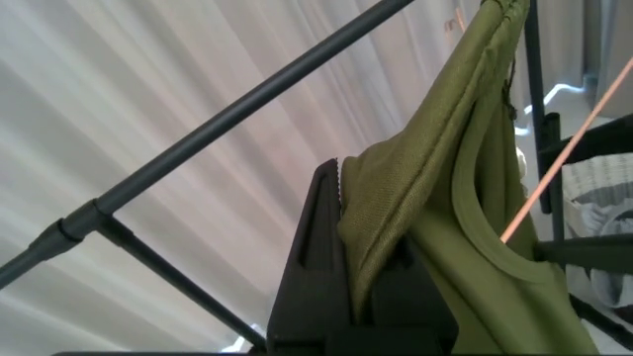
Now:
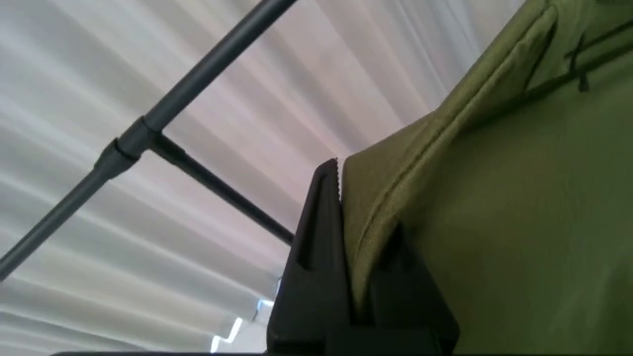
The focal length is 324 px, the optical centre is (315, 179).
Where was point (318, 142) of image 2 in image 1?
[263, 213]
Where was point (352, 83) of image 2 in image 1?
[298, 160]
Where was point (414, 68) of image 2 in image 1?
[354, 150]
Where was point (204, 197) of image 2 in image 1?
[137, 265]
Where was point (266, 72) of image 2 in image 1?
[217, 145]
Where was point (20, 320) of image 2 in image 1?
out of view
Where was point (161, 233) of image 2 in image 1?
[80, 306]
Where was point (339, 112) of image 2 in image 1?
[285, 185]
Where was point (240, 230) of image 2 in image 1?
[173, 302]
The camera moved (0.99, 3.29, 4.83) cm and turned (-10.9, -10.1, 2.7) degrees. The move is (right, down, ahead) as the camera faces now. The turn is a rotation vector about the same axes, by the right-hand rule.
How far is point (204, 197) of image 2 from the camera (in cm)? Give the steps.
Same point in image 1: (137, 265)
Lens distortion: small
With the camera's turn undone = (137, 265) rotated by (10.9, 10.1, -2.7) degrees = (212, 204)
Shift in x = 212 − 204 = 8 px, too small to triangulate
Depth ≈ 116.7 cm
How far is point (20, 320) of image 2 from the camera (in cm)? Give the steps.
Same point in image 1: out of view, so can't triangulate
Depth ≈ 117.5 cm
